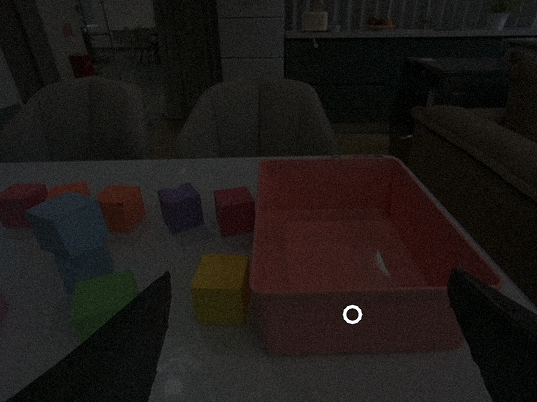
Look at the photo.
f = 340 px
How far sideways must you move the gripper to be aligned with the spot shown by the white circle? 7.5 cm to the right.
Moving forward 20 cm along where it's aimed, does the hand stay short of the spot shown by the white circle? No.
